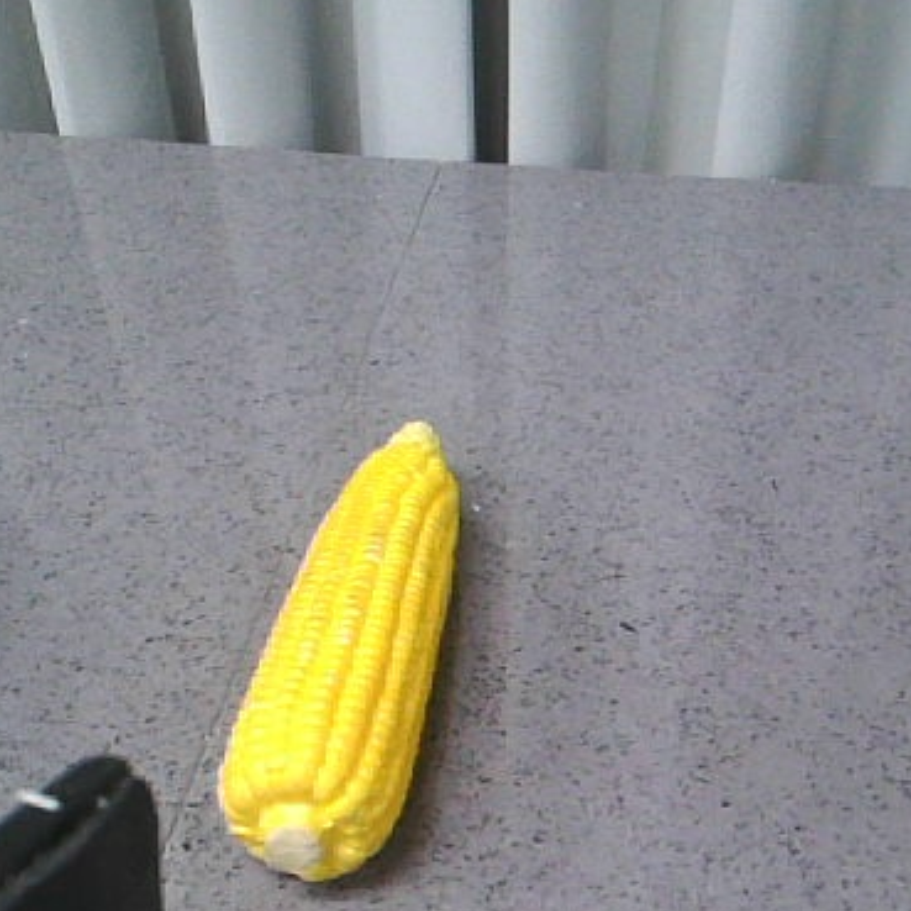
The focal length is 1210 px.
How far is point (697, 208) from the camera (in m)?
0.650
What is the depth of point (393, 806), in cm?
31.7
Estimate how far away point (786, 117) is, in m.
0.675
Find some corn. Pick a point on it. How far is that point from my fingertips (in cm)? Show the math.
Where the fingertips would meet: pixel (563, 835), depth ≈ 11.7 cm
Corn: pixel (354, 657), depth ≈ 32.7 cm
Ahead = object depth - fingertip depth = 32.7 - 11.7 = 21.0 cm
Right of the fingertips ≈ -5.1 cm
Down from the fingertips ≈ 1.0 cm
Total distance = sqrt(ahead^2 + right^2 + down^2) = sqrt(21.0^2 + (-5.1)^2 + 1.0^2) = 21.6 cm
